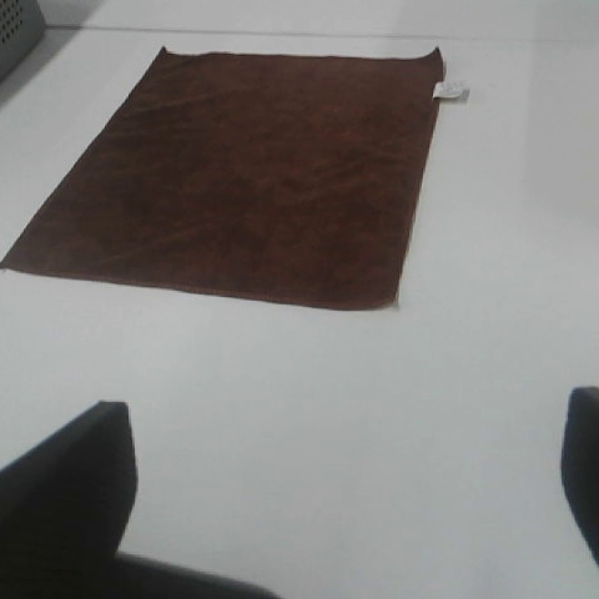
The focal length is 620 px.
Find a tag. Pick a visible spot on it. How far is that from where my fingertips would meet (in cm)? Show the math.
Where the fingertips would meet: pixel (343, 440), depth ≈ 12.0 cm
Tag: pixel (448, 90), depth ≈ 59.9 cm
Ahead = object depth − fingertip depth = 59.9 − 12.0 = 47.9 cm
Right of the fingertips ≈ 10.1 cm
Down from the fingertips ≈ -21.1 cm
Total distance = √(ahead² + right² + down²) = √(47.9² + 10.1² + (-21.1)²) = 53.3 cm
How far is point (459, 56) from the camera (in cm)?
64.6
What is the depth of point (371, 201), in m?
0.520
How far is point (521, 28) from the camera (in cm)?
66.9
